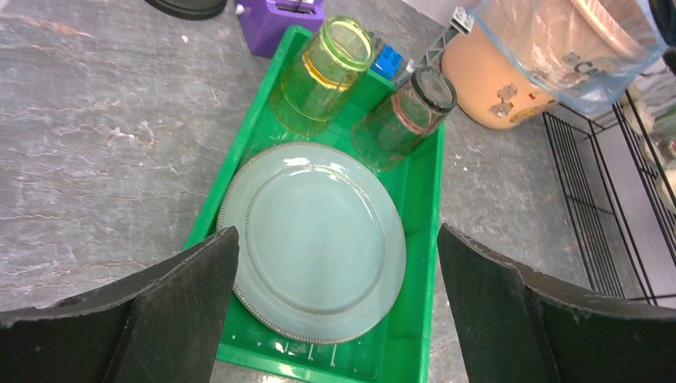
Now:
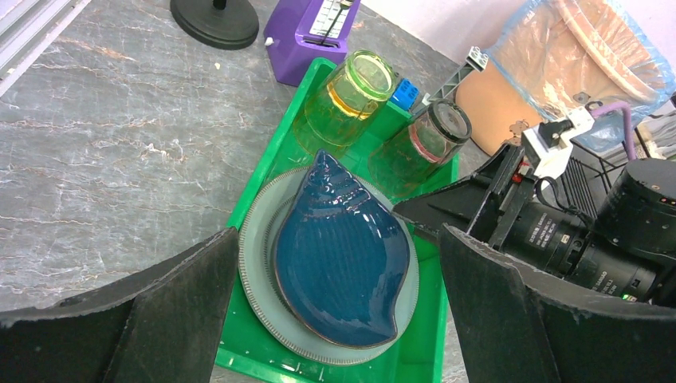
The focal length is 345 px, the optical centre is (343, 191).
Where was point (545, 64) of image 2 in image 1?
[532, 24]
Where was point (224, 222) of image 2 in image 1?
[201, 206]
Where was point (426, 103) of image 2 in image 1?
[410, 70]
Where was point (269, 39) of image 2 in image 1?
[240, 7]
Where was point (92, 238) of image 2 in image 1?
[60, 232]
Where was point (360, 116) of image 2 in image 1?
[339, 88]
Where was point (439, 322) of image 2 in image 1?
[427, 296]
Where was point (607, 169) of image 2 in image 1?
[596, 131]
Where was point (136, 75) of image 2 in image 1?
[95, 52]
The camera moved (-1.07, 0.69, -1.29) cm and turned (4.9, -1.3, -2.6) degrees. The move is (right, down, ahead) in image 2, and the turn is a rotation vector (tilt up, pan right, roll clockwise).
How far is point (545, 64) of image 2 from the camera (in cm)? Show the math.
Same point in image 1: (532, 24)
Lens distortion: small
Without the rotation = (532, 24) rotated by (-4.9, 1.3, 2.6) degrees = (542, 66)
Disparity in x = 542 - 545 = -3 px, too small to triangulate
Depth: about 50.5 cm
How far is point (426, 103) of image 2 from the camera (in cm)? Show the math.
Same point in image 1: (410, 70)
Lens distortion: small
Without the rotation = (410, 70) rotated by (-4.9, 1.3, 2.6) degrees = (421, 105)
Disparity in x = 421 - 426 = -5 px, too small to triangulate
Depth: about 56.4 cm
